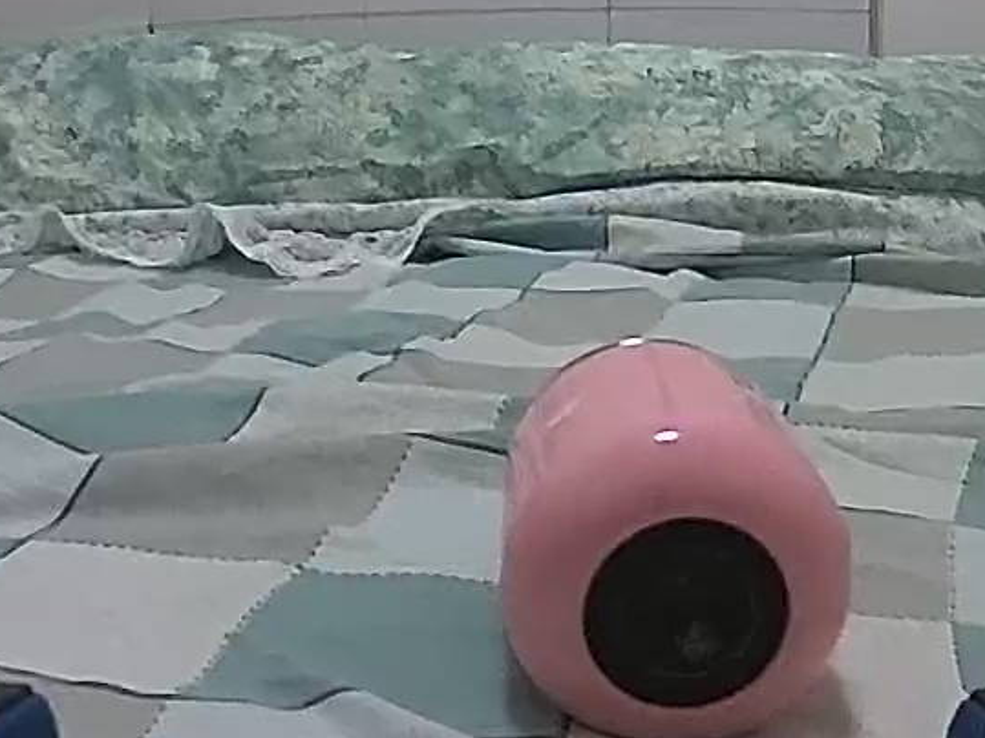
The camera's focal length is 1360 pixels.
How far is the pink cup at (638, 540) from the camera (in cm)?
31.1
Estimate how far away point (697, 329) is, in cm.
78.0
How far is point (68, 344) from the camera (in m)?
0.713
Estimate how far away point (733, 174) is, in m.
1.008
